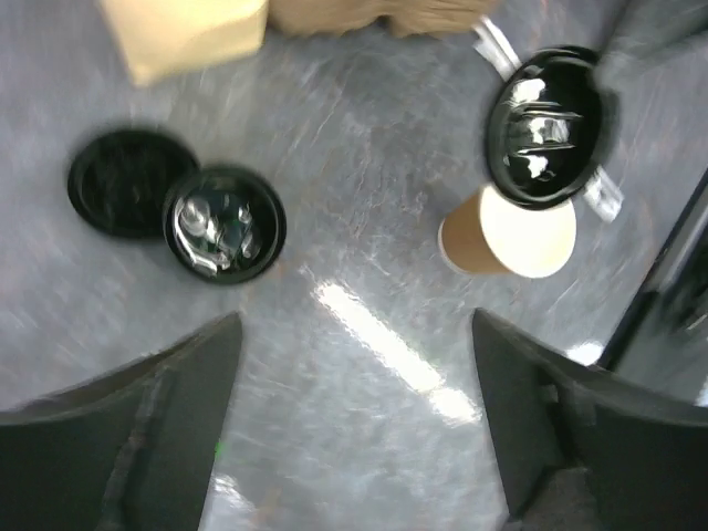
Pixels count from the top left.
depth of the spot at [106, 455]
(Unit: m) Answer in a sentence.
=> The spot at [106, 455] sits 0.071 m from the camera.
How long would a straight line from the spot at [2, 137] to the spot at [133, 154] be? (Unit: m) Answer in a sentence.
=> From the spot at [2, 137] to the spot at [133, 154] it is 0.091 m.
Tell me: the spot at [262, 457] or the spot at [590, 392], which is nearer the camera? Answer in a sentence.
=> In this photo, of the spot at [262, 457] and the spot at [590, 392], the one closer to the camera is the spot at [590, 392].
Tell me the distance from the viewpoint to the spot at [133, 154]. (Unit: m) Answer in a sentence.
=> The camera sees the spot at [133, 154] at a depth of 0.316 m.
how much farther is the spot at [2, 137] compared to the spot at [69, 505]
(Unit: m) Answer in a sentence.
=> The additional distance from the camera to the spot at [2, 137], beyond the spot at [69, 505], is 0.244 m.
